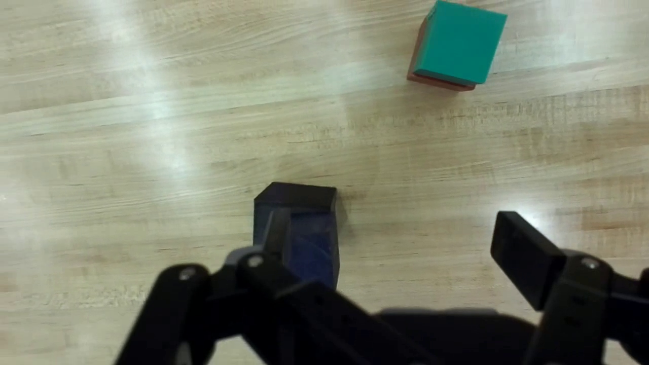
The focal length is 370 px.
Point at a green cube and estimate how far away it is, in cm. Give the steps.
Pixel: (458, 46)
Opposite edges: (424, 35), (495, 52)
Span in pixels = sqrt((495 - 424)**2 + (52 - 35)**2) = 73 px
True span ~ 4.8 cm
Depth = focal length * true span / span in pixels = 370 * 4.8 / 73 = 24.3 cm
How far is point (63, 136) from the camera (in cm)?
40.7
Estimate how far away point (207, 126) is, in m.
0.38
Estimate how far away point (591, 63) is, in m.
0.32
